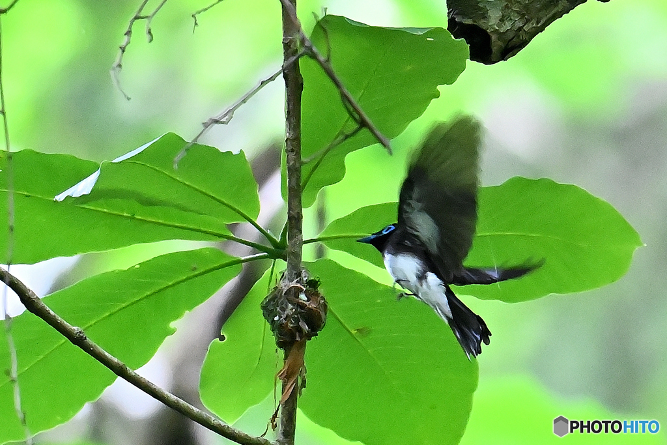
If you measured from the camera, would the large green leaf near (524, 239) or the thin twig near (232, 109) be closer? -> the thin twig
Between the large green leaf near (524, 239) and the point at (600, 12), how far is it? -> 48.7 cm
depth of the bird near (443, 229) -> 78.9 cm
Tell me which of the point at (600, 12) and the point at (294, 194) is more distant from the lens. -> the point at (600, 12)
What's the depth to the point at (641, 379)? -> 119.2 cm
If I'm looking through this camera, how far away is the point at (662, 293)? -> 121.7 cm
